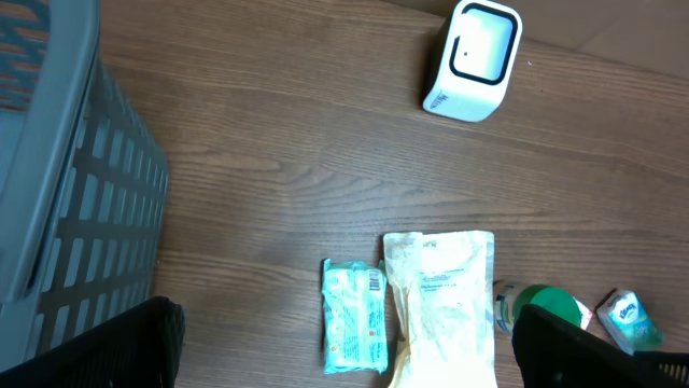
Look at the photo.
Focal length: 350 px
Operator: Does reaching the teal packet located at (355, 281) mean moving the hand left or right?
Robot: Right.
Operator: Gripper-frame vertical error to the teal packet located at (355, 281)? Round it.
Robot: 8 inches down.
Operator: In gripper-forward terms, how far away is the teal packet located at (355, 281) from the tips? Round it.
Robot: About 10 inches.
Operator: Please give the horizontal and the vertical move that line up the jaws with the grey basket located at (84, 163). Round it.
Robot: 5 inches to the left, then 0 inches up.
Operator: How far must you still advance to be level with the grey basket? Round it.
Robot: About 4 inches.
